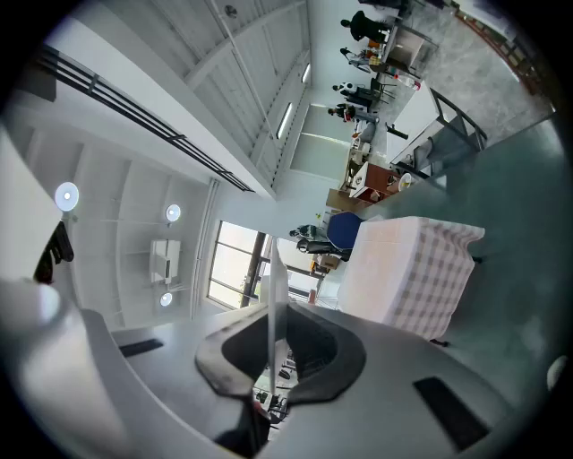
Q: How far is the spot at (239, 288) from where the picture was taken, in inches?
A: From the viewpoint of this photo, the spot at (239, 288) is 192.8 inches away.
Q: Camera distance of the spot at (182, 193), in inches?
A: In this image, the depth of the spot at (182, 193) is roughly 153.9 inches.
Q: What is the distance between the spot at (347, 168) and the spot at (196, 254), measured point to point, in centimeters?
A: In the real scene, the spot at (347, 168) and the spot at (196, 254) are separated by 566.9 centimeters, point to point.
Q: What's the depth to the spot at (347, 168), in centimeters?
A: The spot at (347, 168) appears at a camera distance of 347.5 centimeters.
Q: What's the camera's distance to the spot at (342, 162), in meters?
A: Seen from the camera, the spot at (342, 162) lies at a depth of 4.157 meters.
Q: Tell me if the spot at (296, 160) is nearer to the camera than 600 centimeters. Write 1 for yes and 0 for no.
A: 1
